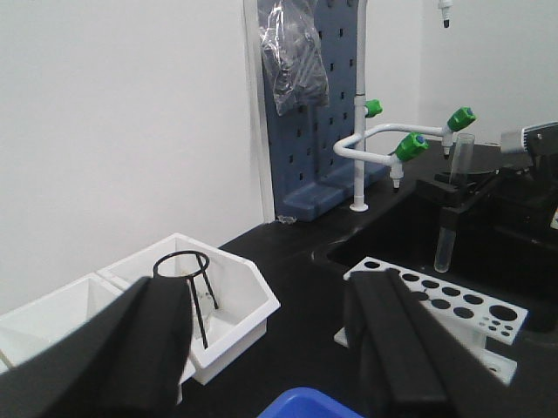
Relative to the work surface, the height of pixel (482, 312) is 9.5 centimetres.
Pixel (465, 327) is 8.7 centimetres above the work surface.
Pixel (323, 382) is 0.0 centimetres above the work surface.
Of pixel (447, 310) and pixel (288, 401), pixel (288, 401) is lower.
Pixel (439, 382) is 38.8 centimetres above the work surface.
